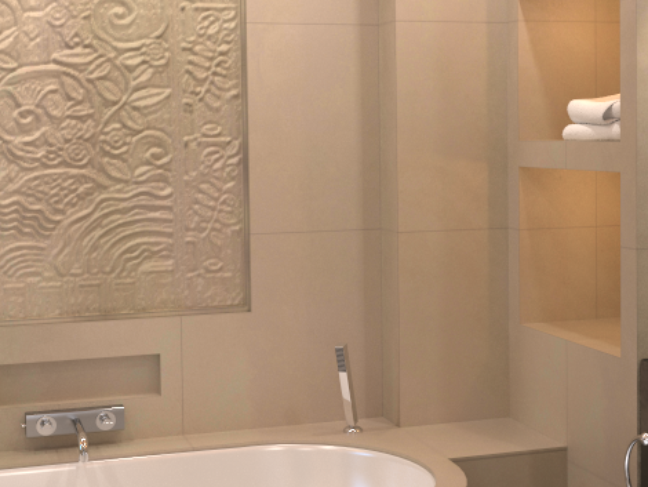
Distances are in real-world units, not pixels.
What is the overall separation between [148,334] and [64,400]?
31cm

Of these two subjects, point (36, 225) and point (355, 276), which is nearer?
point (36, 225)

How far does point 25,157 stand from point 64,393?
0.70m

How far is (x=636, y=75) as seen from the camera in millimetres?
3059

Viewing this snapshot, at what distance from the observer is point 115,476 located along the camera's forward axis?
3.51 metres

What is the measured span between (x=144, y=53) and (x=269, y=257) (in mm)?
722

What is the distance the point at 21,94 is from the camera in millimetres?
3539

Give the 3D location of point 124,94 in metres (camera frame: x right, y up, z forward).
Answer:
(-0.59, 0.44, 3.63)

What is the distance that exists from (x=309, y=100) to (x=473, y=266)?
2.38 ft

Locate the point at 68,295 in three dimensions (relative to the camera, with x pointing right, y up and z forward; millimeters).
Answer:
(-750, -152, 3625)

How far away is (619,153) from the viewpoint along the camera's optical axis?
315 centimetres

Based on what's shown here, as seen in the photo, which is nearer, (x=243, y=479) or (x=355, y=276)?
(x=243, y=479)

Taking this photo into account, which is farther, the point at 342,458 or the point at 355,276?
the point at 355,276

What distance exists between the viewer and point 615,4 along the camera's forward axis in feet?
12.4

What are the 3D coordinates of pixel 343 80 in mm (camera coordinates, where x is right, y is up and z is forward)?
(62, 506, 3784)

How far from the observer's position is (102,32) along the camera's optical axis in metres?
3.59

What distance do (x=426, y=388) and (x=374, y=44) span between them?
1080 millimetres

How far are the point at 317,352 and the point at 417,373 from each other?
0.32 meters

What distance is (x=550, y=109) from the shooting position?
3.75m

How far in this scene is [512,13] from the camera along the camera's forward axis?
3727mm

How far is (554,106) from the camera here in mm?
3753
